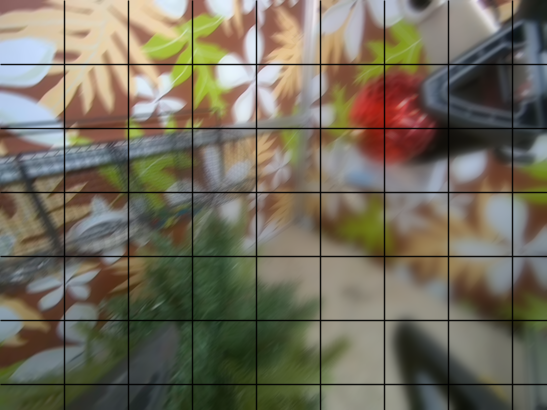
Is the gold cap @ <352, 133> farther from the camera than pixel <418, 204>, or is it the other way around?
pixel <418, 204>
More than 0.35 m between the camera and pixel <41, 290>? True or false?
true
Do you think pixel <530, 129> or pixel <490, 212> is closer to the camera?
pixel <530, 129>
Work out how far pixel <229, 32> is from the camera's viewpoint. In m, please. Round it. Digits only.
0.53
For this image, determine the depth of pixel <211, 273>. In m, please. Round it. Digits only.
0.21
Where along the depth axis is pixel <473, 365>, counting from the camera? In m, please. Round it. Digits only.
0.47
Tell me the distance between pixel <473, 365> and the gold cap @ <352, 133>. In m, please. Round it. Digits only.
0.62
